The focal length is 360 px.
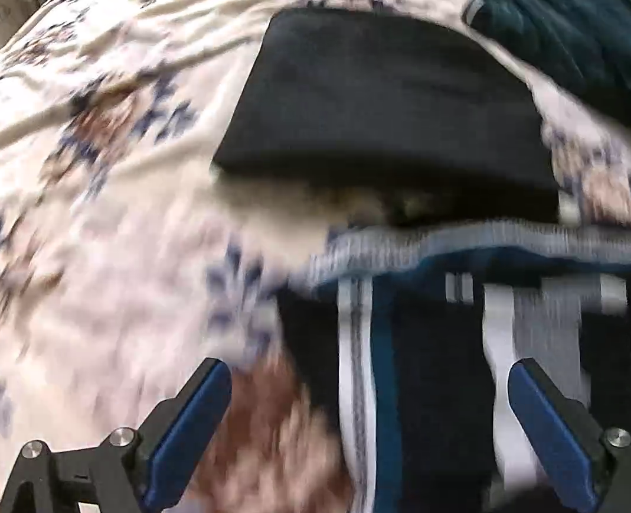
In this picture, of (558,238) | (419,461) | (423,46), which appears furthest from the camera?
(423,46)

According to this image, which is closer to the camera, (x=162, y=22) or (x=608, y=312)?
(x=608, y=312)

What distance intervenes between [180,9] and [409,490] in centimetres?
64.1

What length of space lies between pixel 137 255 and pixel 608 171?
0.510 m

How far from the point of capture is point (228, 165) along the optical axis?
0.281 meters

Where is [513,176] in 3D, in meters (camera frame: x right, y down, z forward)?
(0.164, -0.068, 0.264)

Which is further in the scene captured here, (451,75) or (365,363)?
(451,75)

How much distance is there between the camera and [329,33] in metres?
0.343

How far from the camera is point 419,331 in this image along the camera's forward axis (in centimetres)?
22.8

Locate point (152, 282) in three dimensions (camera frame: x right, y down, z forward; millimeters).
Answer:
(-132, 21, 269)

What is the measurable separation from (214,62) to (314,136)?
205 millimetres

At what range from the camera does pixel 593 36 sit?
291mm

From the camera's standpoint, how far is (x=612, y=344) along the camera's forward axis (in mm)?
222

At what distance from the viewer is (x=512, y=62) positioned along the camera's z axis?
36.7 cm

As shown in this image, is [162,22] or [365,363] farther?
[162,22]

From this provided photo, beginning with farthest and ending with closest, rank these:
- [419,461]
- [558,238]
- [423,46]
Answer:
[423,46], [558,238], [419,461]

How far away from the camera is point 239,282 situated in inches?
10.74

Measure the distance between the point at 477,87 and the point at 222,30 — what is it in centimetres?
33.4

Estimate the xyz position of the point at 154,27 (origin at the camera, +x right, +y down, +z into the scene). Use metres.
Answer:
(-0.251, -0.329, 0.416)

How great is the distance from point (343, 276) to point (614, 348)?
0.242 m

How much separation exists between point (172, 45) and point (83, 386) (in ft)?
1.349

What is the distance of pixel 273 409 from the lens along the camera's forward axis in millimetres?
230

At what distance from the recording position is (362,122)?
0.932ft
